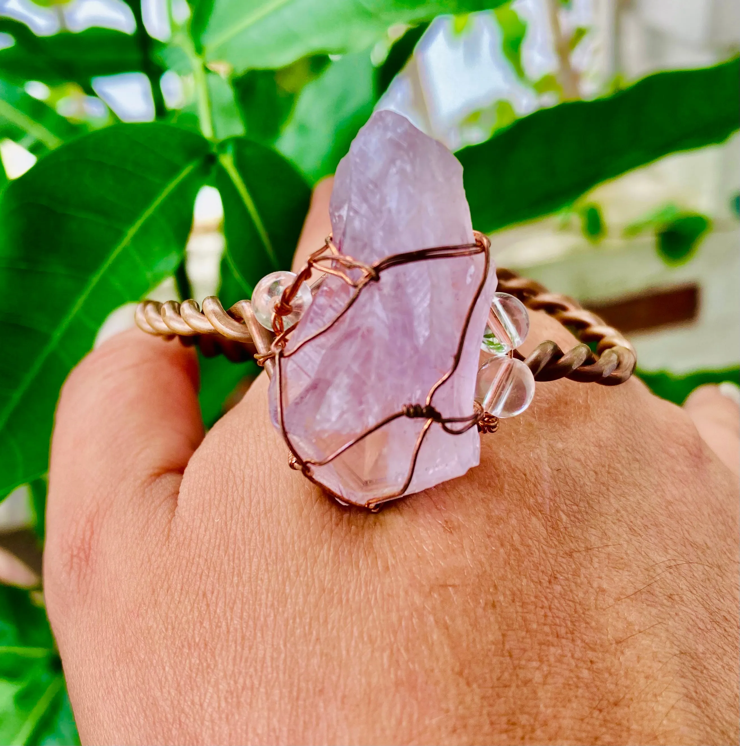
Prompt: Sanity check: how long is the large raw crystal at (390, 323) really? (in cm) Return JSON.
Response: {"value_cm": 4.4}

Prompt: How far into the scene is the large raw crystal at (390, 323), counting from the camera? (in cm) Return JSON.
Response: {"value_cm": 11.2}

